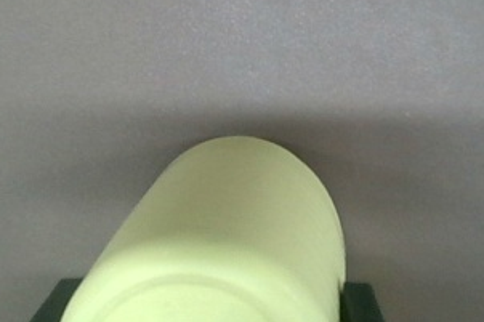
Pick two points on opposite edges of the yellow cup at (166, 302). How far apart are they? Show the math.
Actual size ≈ 5.4 cm
Endpoints: (69, 302), (337, 302)
Apparent size = 337 − 69 = 268 px
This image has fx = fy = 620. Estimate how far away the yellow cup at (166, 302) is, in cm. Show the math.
Distance = focal length × actual size ÷ apparent size = 620 × 5.4 ÷ 268 = 12.5 cm
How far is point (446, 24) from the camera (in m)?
0.197
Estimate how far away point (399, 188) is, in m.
0.197
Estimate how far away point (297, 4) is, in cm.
20.0
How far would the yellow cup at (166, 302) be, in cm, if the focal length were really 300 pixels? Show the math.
Distance = focal length × actual size ÷ apparent size = 300 × 5.4 ÷ 268 = 6.0 cm
